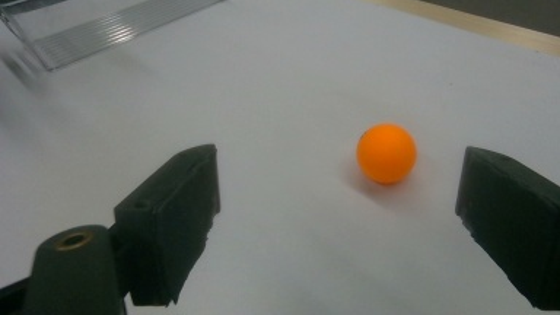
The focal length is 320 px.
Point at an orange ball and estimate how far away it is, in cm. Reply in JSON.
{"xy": [385, 148], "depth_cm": 20.5}
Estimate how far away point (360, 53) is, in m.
0.35
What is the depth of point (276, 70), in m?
0.33
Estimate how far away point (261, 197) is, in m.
0.22
